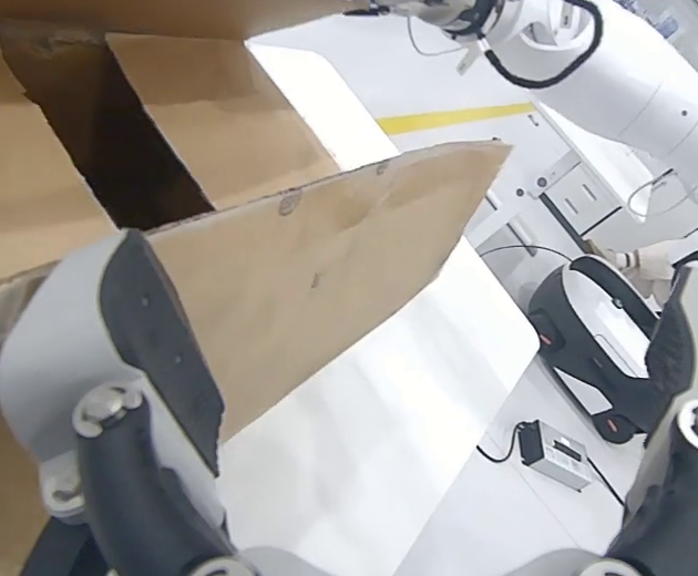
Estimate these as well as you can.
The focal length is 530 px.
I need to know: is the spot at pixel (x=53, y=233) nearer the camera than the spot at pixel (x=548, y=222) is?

Yep

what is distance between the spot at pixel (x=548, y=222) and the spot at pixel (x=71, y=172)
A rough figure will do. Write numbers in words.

Two hundred eighty-five centimetres

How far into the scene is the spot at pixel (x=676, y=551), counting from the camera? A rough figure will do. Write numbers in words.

Six centimetres

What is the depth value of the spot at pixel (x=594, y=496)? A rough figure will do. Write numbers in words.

One hundred sixty-nine centimetres

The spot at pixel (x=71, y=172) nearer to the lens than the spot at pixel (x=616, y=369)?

Yep

